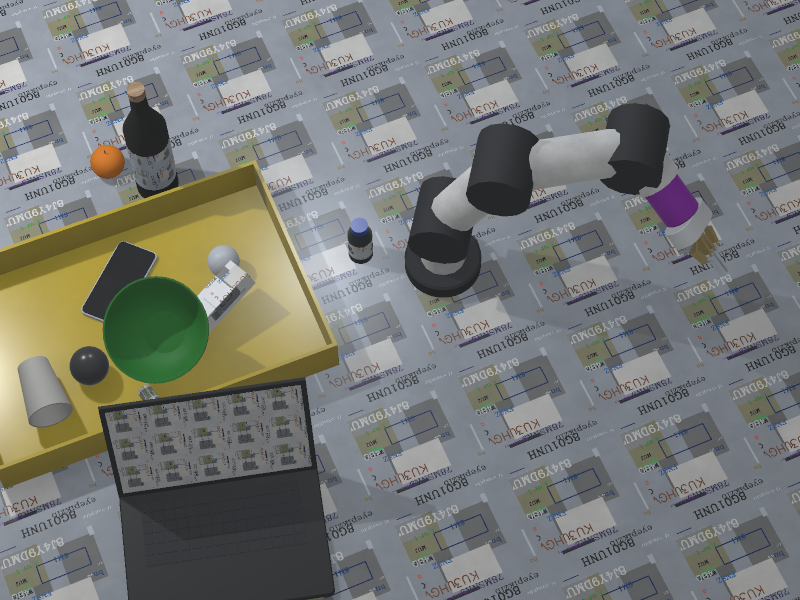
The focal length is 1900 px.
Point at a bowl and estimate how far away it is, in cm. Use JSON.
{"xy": [155, 330], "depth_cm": 322.6}
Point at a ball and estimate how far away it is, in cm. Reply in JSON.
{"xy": [89, 365], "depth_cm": 319.7}
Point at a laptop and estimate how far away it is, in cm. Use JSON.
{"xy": [220, 495], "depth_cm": 314.0}
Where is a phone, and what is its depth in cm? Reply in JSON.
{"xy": [117, 276], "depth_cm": 334.0}
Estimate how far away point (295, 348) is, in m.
3.278
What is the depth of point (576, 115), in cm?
350.2
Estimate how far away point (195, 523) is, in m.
3.116
